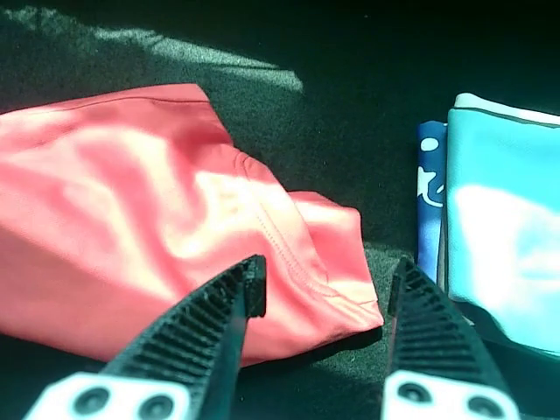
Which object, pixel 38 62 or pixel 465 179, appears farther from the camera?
pixel 38 62

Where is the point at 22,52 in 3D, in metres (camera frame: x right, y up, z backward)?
(-0.208, 0.126, -0.327)

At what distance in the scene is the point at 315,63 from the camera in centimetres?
31.9

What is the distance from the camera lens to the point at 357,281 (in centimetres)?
27.5

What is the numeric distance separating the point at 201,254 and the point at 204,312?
149 mm

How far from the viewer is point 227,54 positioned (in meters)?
0.32

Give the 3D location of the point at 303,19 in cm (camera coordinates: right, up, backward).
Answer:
(2.2, 15.3, -32.7)

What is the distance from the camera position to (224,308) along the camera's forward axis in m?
0.11

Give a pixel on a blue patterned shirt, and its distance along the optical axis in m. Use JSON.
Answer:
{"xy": [429, 184], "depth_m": 0.266}

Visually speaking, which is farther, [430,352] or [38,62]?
[38,62]

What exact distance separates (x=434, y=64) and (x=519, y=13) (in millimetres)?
86

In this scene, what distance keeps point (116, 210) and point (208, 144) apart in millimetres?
80

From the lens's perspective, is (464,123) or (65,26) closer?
(464,123)

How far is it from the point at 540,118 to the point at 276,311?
0.21 m

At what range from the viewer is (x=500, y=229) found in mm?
220

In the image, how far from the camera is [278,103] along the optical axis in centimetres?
31.3

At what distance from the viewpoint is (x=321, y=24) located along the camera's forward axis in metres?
0.33

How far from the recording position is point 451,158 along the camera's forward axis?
9.65 inches
